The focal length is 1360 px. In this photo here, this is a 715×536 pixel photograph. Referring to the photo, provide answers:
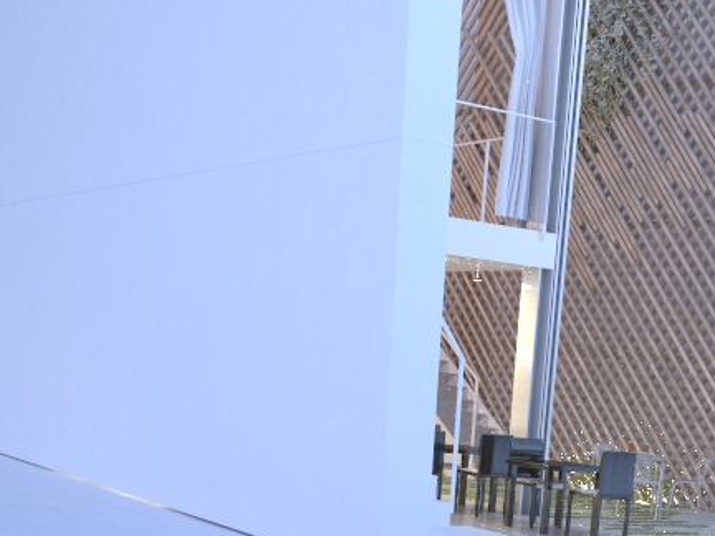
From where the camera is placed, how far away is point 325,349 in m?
5.22

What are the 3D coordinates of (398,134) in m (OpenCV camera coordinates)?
(0.14, -0.39, 4.88)

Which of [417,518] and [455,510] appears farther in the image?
[455,510]

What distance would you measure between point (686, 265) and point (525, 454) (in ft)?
8.28

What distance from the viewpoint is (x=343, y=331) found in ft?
16.8

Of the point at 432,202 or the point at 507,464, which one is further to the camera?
the point at 507,464

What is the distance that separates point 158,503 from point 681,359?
3.86 meters

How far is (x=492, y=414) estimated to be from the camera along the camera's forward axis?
34.2 ft

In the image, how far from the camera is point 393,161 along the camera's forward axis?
16.1ft

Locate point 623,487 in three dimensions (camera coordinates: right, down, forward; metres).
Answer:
(1.20, 0.91, 6.34)

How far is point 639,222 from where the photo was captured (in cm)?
937

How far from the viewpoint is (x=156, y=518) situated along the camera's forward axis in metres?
6.09

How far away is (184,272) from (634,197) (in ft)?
13.0

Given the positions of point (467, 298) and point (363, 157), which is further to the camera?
point (467, 298)

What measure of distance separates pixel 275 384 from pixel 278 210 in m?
0.61

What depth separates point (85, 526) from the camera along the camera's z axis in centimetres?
563

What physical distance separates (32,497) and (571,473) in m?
4.29

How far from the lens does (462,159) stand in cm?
1088

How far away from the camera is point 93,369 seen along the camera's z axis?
24.3ft

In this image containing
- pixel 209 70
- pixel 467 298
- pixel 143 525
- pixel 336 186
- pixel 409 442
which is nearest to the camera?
pixel 409 442

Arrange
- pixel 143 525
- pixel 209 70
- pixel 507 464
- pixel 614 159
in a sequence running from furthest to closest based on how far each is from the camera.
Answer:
pixel 614 159 > pixel 507 464 > pixel 209 70 > pixel 143 525

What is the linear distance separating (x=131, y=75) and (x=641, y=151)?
3.68 metres

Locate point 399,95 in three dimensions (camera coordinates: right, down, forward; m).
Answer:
(0.14, -0.50, 4.89)
